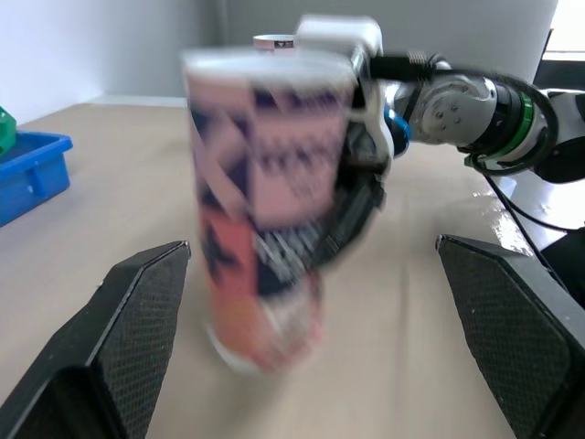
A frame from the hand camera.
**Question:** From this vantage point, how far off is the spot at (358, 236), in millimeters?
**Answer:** The camera is 187 millimeters from the spot at (358, 236).

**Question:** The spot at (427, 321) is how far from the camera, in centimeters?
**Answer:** Looks like 24.8 centimeters.

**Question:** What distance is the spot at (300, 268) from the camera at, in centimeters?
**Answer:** It's about 17.4 centimeters away.

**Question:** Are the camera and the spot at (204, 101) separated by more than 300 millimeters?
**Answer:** nope

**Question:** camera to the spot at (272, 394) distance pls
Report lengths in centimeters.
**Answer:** The depth is 20.1 centimeters.

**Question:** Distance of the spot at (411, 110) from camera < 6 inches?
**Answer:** nope

